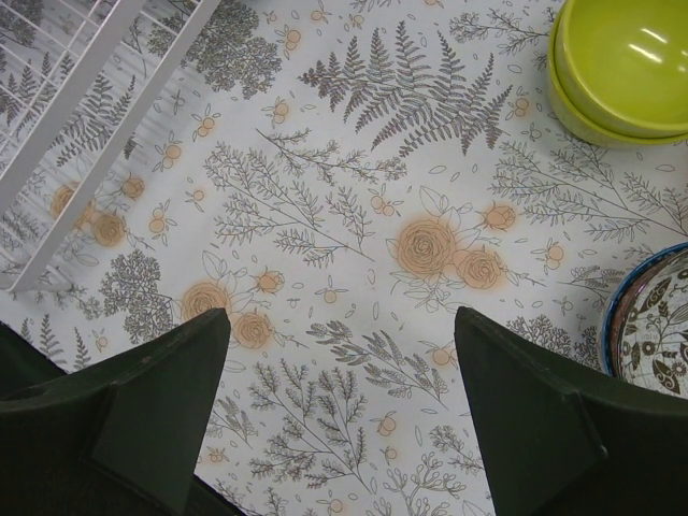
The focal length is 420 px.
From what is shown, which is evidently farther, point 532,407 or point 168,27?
point 168,27

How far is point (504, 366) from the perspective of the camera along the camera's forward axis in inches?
4.00

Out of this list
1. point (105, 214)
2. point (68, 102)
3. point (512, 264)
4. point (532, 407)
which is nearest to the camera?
point (532, 407)

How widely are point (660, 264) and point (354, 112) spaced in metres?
0.219

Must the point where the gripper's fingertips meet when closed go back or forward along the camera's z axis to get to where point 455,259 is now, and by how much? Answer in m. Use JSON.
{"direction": "forward", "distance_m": 0.149}

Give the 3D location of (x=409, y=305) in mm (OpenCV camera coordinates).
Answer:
(46, 31, 301)

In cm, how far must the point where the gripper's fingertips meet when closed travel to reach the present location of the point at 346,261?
16.2

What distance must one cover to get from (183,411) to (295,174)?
237mm

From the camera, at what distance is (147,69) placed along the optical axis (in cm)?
34.7

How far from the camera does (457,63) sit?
1.014 ft

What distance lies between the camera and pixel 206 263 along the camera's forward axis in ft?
1.068

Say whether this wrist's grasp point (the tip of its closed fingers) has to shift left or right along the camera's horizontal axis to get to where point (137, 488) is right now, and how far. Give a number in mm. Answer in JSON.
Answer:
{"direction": "left", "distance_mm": 41}

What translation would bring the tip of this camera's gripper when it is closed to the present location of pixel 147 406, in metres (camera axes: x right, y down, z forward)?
(-0.040, 0.011, -0.060)

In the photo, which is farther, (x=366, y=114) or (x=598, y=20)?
(x=366, y=114)

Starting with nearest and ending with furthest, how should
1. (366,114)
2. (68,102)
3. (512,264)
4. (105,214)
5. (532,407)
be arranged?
(532,407)
(68,102)
(512,264)
(366,114)
(105,214)

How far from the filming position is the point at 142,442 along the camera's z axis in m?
0.086

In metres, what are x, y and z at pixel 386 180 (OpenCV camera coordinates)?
(0.031, -0.061, 0.310)

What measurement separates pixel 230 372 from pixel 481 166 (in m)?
0.238

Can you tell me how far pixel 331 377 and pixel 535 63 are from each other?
0.884 feet

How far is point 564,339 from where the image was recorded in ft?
0.930

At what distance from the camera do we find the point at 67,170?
0.351 metres

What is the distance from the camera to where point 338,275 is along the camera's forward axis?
310 millimetres

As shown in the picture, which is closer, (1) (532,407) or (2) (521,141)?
(1) (532,407)

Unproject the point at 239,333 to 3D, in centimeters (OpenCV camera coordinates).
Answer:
(-7.9, 5.3, 31.7)

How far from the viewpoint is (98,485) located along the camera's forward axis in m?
0.072

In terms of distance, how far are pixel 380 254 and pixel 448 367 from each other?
9.3 centimetres

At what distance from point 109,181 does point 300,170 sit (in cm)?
16.2
